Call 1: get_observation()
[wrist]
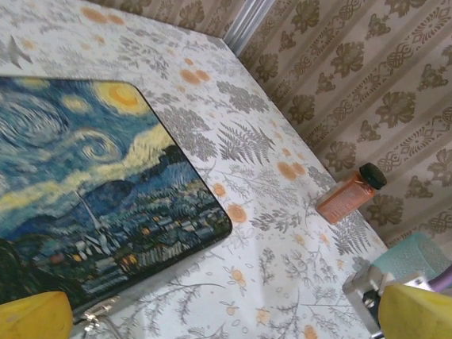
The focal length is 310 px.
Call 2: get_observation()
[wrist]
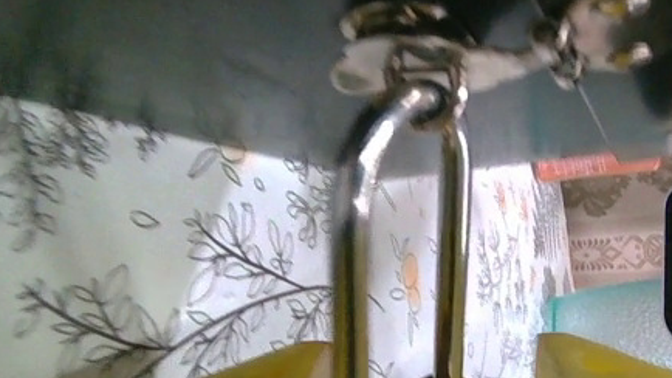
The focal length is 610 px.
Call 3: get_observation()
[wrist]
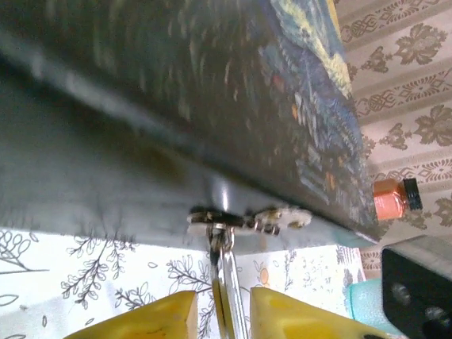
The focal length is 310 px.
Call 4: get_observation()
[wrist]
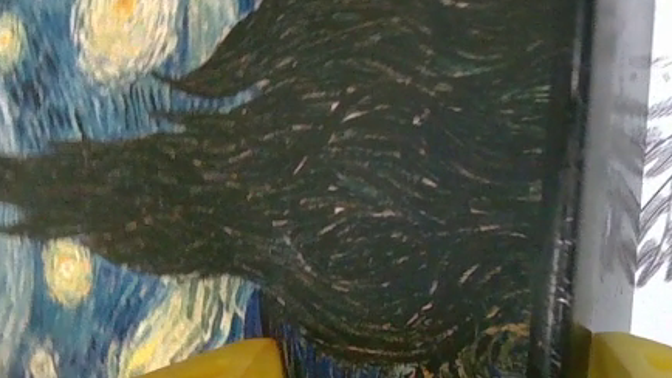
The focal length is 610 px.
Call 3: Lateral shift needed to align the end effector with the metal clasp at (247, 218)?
Right: 7 millimeters.
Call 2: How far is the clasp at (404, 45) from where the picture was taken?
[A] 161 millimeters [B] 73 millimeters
B
